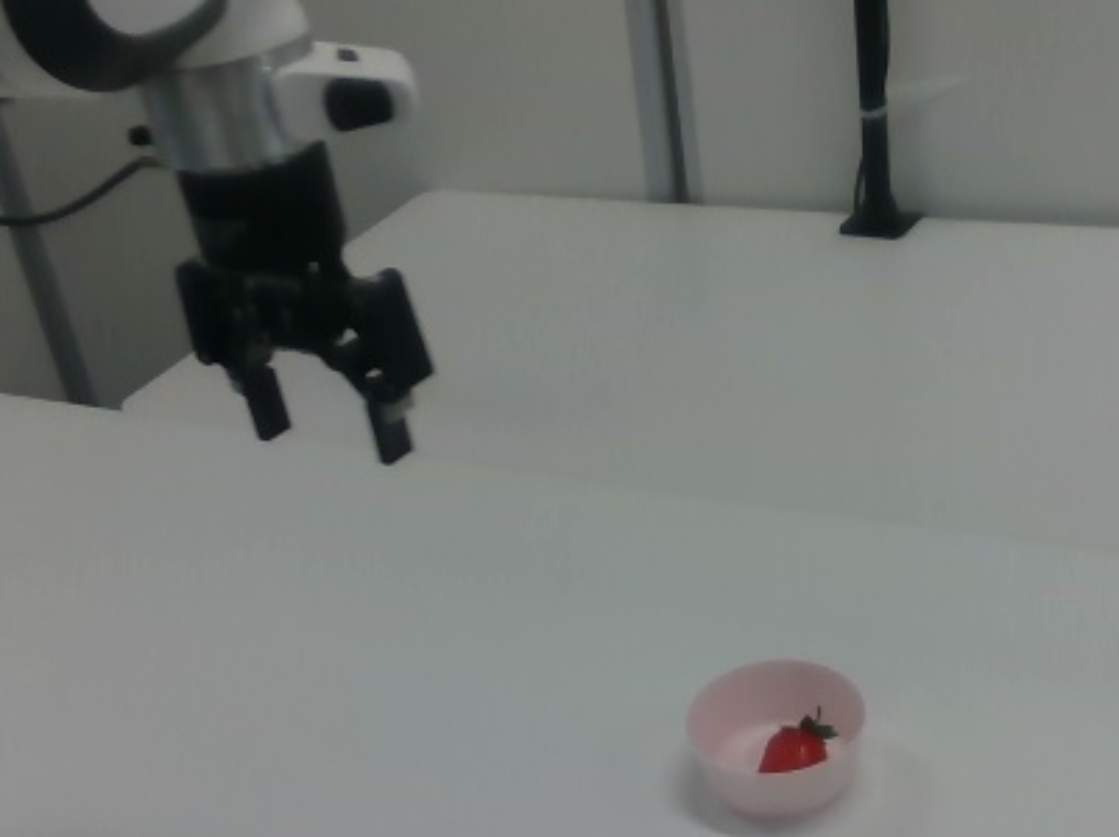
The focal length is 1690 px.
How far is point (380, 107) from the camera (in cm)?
81.3
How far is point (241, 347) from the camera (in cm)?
90.1
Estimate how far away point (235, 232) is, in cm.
82.7
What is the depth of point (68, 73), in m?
0.704
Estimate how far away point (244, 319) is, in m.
0.884
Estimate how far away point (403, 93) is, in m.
0.813
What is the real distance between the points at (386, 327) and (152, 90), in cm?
15.4
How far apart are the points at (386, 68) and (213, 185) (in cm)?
10.3
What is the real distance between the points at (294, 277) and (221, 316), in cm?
8.5
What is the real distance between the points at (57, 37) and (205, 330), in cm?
24.5
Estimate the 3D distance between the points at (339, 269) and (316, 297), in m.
0.018
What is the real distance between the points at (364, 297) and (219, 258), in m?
0.076
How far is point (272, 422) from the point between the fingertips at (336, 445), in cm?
4.5
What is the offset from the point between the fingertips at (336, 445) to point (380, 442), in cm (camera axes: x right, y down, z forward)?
3.0, 0.2, -4.0
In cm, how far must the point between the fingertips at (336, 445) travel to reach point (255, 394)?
5.3
